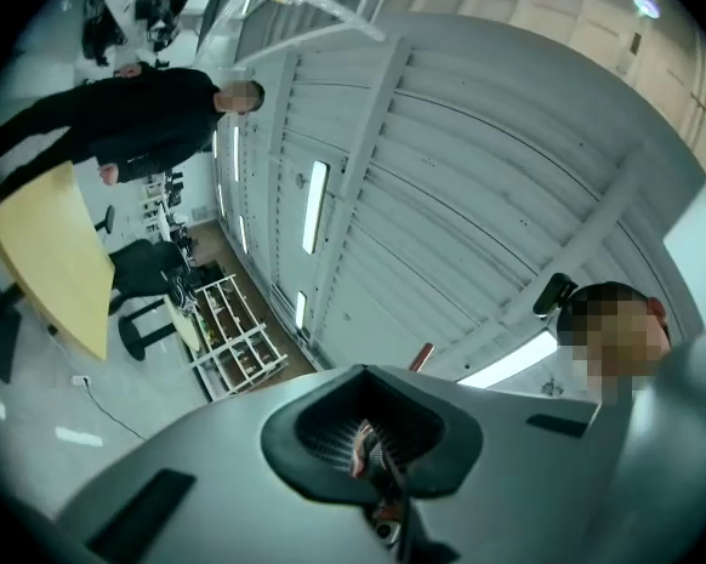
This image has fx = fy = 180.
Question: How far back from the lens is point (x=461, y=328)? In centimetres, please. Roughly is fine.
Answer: Approx. 173 centimetres.

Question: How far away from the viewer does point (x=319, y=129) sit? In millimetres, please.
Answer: Approx. 1904 millimetres.

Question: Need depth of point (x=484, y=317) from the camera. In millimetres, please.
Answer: Approx. 1495 millimetres.

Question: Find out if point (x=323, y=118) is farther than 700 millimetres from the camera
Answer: Yes.

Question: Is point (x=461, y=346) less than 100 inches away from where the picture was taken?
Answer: Yes.

